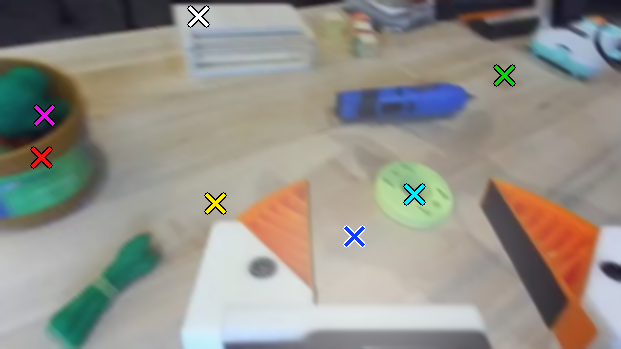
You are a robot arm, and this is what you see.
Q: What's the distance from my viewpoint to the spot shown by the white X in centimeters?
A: 53.4
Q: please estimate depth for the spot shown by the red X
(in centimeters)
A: 28.6
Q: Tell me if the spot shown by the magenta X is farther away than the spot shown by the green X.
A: No
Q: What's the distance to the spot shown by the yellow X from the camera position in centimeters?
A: 38.6
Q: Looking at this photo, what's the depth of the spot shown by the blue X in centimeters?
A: 38.6
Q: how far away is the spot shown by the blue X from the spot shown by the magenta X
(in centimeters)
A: 30.9
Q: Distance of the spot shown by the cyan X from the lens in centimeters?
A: 43.6
